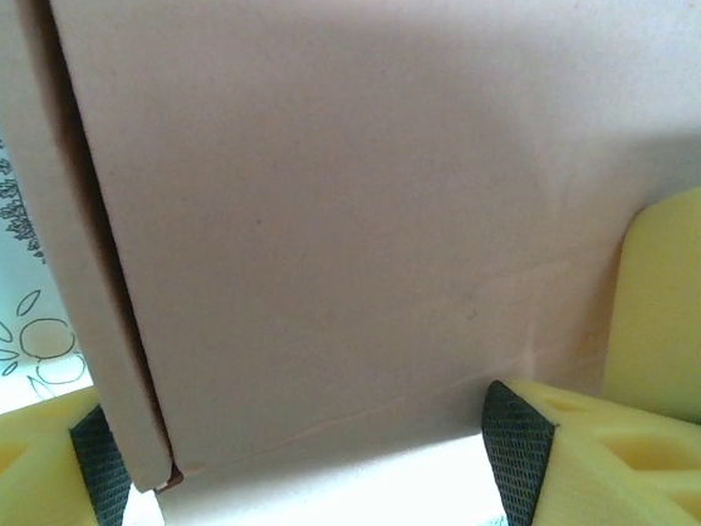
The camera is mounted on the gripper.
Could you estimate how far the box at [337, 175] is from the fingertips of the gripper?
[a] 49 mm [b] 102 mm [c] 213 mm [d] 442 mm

[a] 49 mm

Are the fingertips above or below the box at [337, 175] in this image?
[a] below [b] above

[a] below

